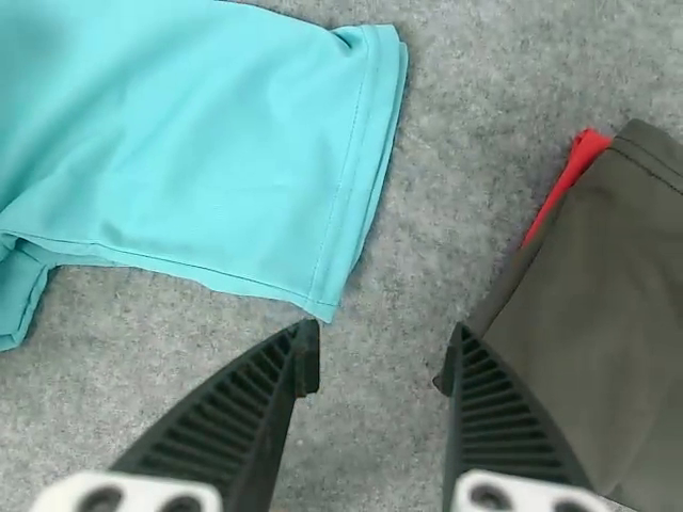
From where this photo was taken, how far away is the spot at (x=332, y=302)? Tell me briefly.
The depth of the spot at (x=332, y=302) is 0.272m.

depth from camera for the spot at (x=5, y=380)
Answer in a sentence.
Relative to the camera, the spot at (x=5, y=380) sits at a depth of 0.269m.

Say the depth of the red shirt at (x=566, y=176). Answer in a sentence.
From the lens, the red shirt at (x=566, y=176) is about 0.268m away.

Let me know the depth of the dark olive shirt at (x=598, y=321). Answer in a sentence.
The dark olive shirt at (x=598, y=321) lies at roughly 0.253m from the camera.

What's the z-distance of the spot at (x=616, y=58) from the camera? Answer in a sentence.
The estimated depth of the spot at (x=616, y=58) from the camera is 0.274m.

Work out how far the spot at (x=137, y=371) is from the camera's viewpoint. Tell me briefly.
The spot at (x=137, y=371) is at a depth of 0.274m.

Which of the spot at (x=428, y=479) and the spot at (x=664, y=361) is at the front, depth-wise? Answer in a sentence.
Weighing the spot at (x=428, y=479) against the spot at (x=664, y=361) for camera distance, the nearer is the spot at (x=664, y=361).

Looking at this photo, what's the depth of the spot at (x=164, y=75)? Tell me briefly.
The camera is separated from the spot at (x=164, y=75) by 0.258m.

